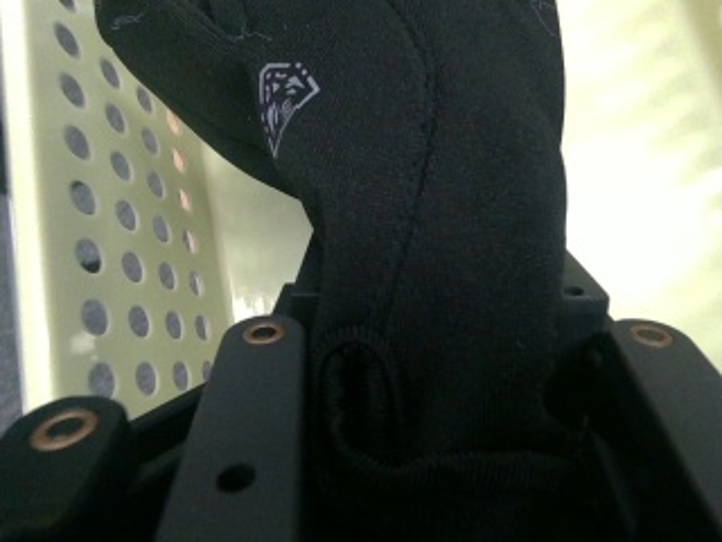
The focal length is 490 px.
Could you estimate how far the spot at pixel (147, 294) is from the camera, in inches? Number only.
5.5
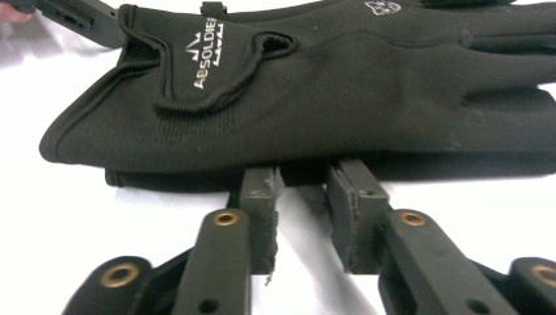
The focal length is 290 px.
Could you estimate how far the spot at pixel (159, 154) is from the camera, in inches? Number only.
3.3
